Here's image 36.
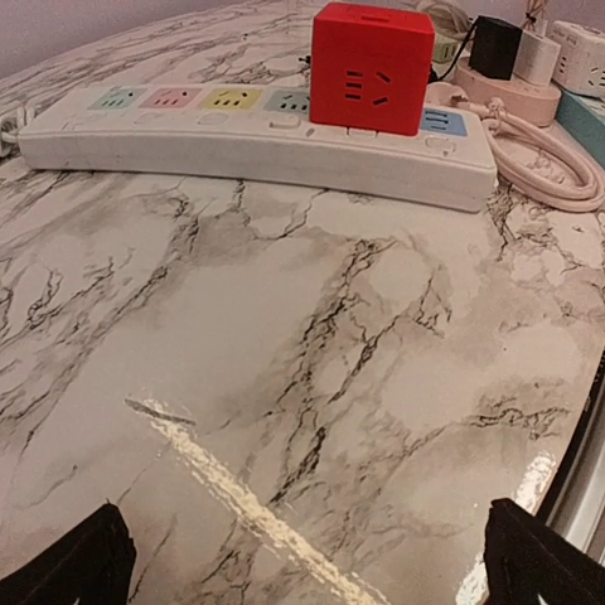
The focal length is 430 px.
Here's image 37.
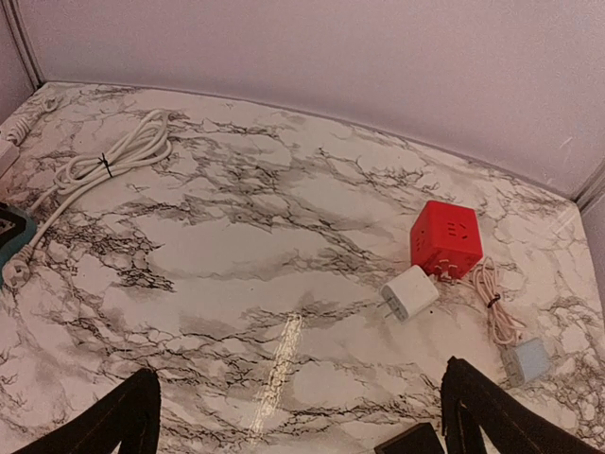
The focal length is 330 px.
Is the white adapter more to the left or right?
Right.
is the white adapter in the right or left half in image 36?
Right.
